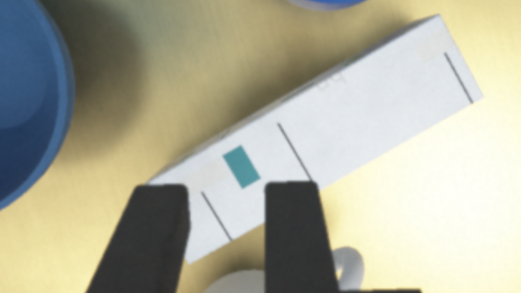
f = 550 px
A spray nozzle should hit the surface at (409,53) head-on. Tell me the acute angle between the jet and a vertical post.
0 deg.

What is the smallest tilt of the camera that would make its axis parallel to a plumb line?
10 deg.

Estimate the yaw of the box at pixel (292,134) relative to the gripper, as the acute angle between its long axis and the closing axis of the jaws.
29 deg.

